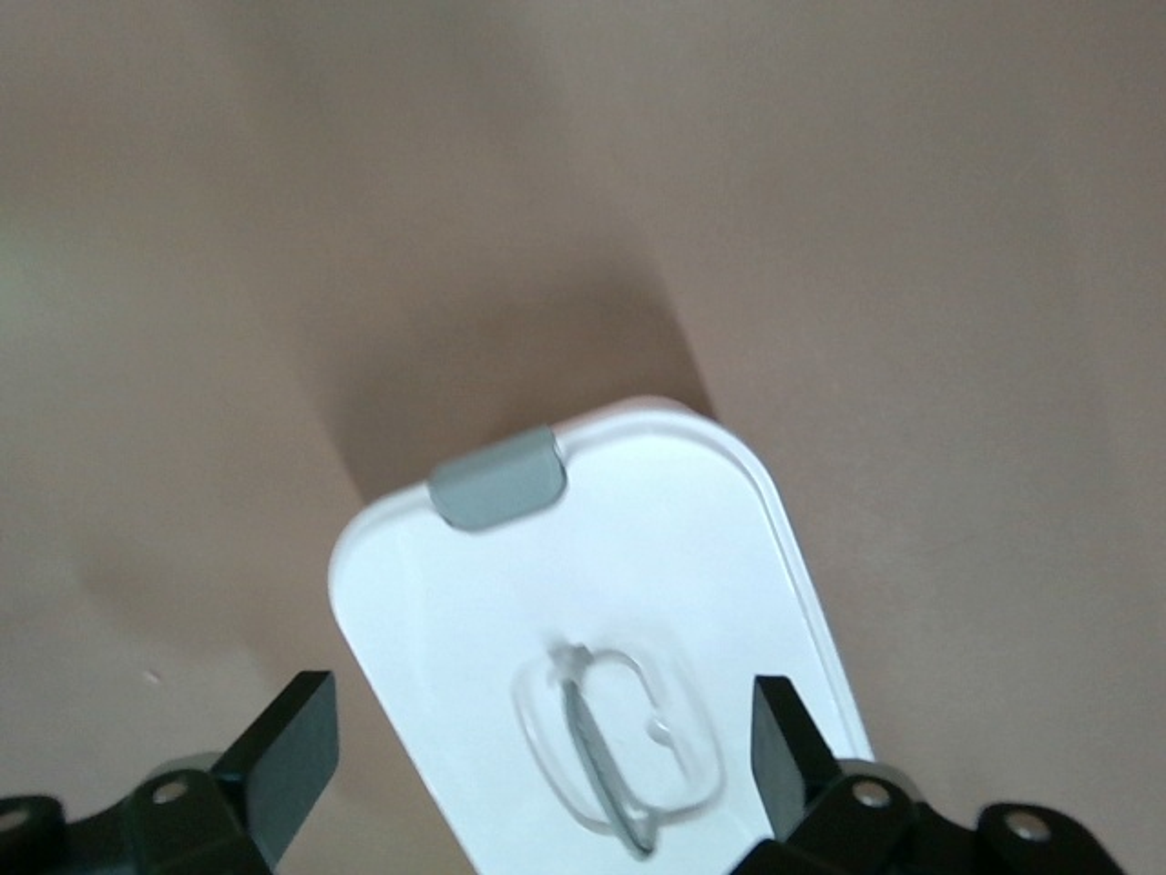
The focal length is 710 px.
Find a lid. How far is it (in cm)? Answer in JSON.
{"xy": [565, 611], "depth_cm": 35.1}
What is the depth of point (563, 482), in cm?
32.6
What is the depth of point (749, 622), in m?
0.343
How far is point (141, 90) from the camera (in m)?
0.444
